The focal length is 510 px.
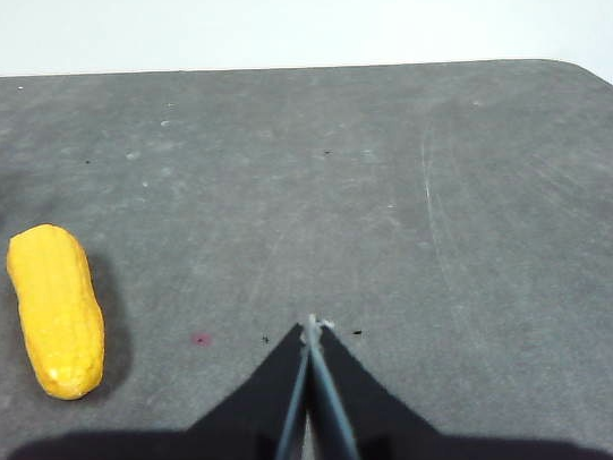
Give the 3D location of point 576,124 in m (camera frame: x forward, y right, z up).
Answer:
(0.545, 0.288, 0.113)

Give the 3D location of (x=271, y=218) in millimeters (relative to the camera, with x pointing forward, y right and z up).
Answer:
(401, -28, 9)

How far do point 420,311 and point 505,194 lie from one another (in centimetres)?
17.0

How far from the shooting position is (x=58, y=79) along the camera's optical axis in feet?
2.314

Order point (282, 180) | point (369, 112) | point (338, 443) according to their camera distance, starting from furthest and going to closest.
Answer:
point (369, 112) → point (282, 180) → point (338, 443)

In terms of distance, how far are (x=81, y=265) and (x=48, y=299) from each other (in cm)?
3.6

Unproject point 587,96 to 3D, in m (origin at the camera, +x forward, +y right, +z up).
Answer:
(0.614, 0.338, 0.160)

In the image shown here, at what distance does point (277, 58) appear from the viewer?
72.2cm

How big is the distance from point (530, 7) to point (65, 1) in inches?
24.15

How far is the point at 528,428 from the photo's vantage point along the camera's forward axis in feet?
0.787

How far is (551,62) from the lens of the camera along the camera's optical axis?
739 millimetres

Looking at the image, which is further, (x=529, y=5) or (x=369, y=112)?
(x=529, y=5)

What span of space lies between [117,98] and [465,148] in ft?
1.388

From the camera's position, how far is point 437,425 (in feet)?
0.797

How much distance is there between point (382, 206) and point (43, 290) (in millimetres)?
249

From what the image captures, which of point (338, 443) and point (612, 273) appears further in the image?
point (612, 273)

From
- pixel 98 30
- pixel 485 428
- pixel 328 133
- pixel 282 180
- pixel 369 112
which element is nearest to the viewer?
pixel 485 428

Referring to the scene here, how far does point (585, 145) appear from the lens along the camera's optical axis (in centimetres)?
50.0

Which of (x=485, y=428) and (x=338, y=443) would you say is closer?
(x=338, y=443)

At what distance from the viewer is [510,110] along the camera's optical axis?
0.583 metres

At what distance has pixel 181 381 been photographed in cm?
26.9

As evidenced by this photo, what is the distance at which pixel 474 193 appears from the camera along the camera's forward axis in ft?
1.403

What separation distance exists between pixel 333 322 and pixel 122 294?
0.447ft
